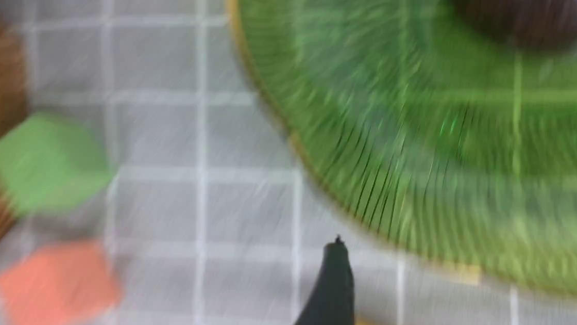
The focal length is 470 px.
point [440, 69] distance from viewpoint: 21 centimetres
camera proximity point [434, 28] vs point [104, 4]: point [434, 28]
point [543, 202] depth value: 20 centimetres
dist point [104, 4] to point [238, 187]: 13 centimetres
